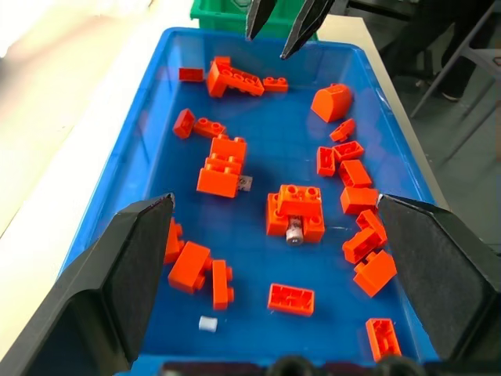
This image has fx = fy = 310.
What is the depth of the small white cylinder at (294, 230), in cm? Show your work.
Actual span ≈ 2.2 cm
Edge pixels: (294, 216), (294, 245)
Span in the image = 245 − 216 = 29 px
Depth = focal length × actual span ÷ span in the image = 310 × 2.2 ÷ 29 = 23.5 cm
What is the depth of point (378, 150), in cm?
27.6
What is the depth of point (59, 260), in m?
0.23
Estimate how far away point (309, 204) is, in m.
0.23
